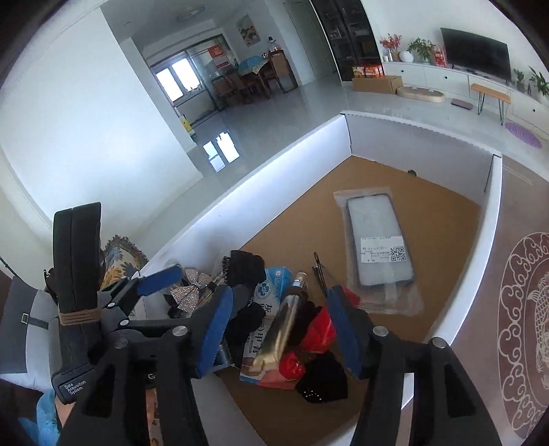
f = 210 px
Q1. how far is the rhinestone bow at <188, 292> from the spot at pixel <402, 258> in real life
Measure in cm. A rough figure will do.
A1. 26

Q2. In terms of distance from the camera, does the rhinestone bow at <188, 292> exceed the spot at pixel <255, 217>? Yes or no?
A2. no

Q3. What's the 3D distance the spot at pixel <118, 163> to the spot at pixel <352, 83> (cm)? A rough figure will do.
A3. 299

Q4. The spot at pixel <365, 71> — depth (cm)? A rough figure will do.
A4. 203

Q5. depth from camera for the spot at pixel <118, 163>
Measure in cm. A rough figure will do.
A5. 134

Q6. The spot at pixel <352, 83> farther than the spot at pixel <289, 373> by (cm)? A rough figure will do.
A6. 210

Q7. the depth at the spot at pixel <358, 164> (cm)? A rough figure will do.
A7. 39

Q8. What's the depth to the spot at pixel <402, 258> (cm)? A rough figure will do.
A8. 24

